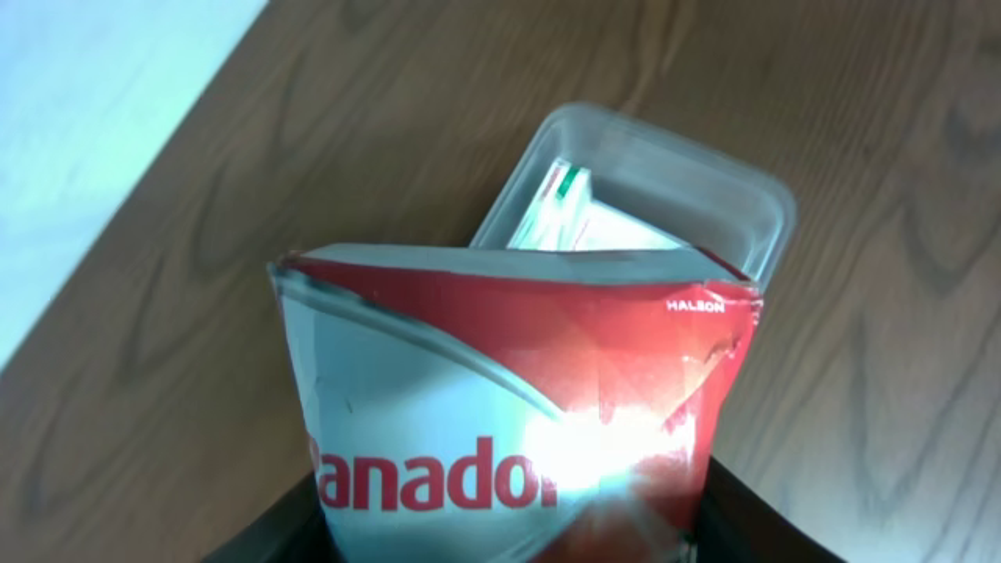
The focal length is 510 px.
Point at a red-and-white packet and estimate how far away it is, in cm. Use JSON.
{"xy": [516, 376], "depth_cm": 6.7}
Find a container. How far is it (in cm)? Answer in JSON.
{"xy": [665, 179], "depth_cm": 28.1}
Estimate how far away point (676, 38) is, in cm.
38.2
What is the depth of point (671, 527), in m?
0.073
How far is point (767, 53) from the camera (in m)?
0.366
